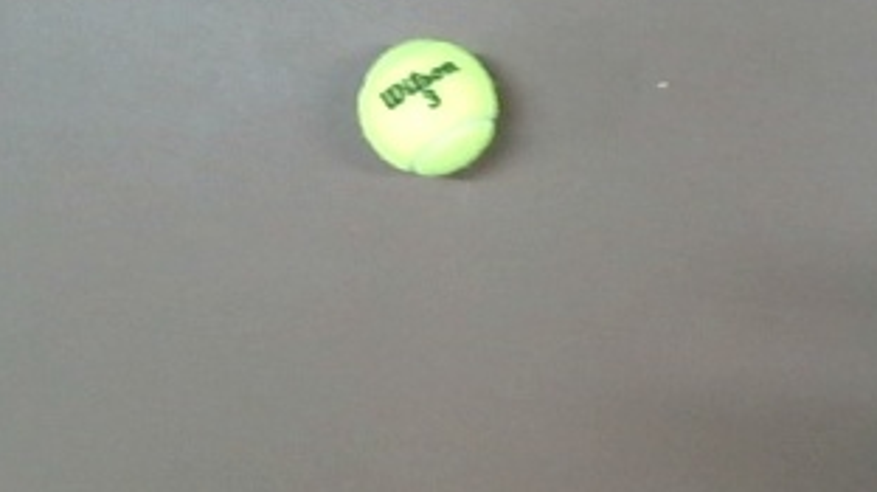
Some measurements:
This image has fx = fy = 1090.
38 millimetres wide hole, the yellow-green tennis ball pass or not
no

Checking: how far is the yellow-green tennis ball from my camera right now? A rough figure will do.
527 millimetres

